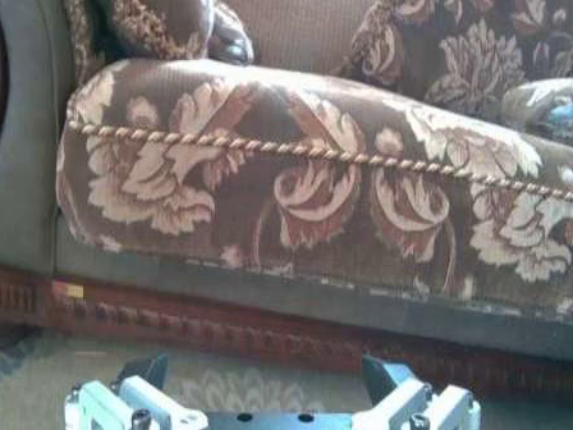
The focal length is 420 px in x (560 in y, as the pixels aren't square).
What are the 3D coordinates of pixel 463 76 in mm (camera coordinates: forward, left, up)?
(1250, -500, 297)

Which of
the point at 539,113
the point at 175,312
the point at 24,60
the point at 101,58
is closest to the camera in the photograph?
the point at 24,60

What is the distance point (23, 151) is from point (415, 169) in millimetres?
627

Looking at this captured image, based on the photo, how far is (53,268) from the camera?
713 millimetres

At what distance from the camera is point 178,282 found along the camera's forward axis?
0.758 metres

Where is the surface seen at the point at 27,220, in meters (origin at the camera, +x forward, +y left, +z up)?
(0.668, 0.443, -0.007)

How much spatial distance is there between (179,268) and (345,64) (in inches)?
29.45

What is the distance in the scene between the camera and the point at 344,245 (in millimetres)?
678

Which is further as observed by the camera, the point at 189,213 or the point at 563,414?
the point at 563,414

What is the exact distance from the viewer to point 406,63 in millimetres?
1227

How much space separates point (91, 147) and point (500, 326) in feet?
2.680

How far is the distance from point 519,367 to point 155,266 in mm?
774

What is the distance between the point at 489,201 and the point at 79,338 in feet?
2.674

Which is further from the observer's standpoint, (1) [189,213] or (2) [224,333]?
(2) [224,333]

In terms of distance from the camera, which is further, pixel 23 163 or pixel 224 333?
pixel 224 333

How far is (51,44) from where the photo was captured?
613 millimetres

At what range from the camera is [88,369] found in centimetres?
79.4

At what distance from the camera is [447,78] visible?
123.9cm

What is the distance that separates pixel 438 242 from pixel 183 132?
427 millimetres

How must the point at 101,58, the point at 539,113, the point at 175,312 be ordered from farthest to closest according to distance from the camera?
the point at 539,113 → the point at 175,312 → the point at 101,58

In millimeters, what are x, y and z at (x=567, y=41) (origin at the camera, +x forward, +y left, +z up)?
(1341, -834, 388)

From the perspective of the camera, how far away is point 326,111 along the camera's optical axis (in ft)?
2.217

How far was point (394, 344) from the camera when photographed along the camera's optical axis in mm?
861
